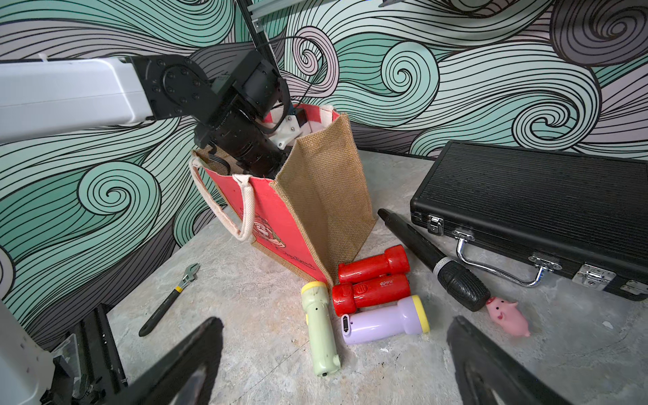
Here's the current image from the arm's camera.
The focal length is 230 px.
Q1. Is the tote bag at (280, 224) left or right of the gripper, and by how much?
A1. Left 0.074 meters

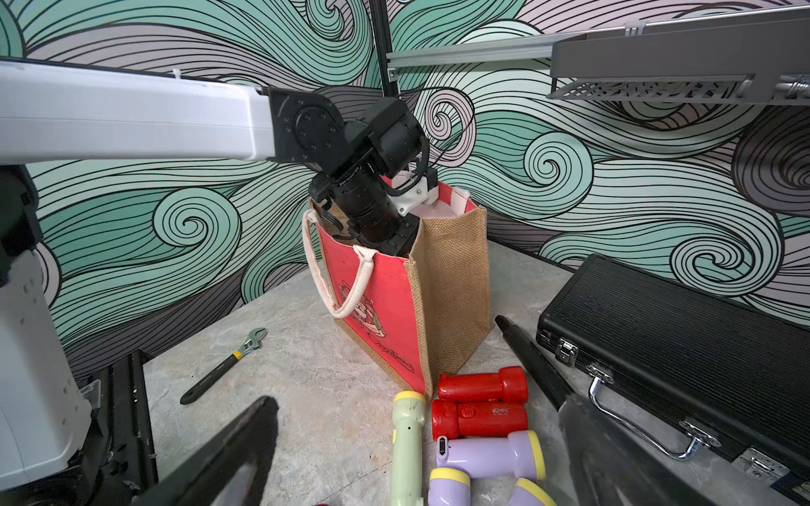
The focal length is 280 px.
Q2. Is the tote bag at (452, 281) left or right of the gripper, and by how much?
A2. Right 0.055 meters

